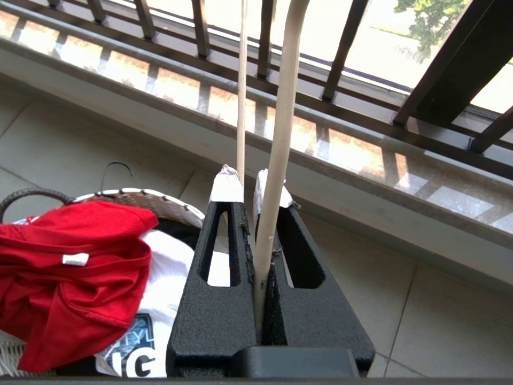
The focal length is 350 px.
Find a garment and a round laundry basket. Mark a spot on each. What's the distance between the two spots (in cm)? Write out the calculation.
Garment: at (63, 305), depth ≈ 43.5 cm
Round laundry basket: at (168, 207), depth ≈ 54.8 cm
Difference across the image ≈ 16.4 cm
Depth difference = 54.8 − 43.5 = 11.3 cm
Straight-line distance = √(difference across the image² + depth difference²) = √(16.4² + 11.3²) = 19.9 cm
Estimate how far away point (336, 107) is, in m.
0.599
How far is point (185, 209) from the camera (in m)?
0.532
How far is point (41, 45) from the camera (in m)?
0.787
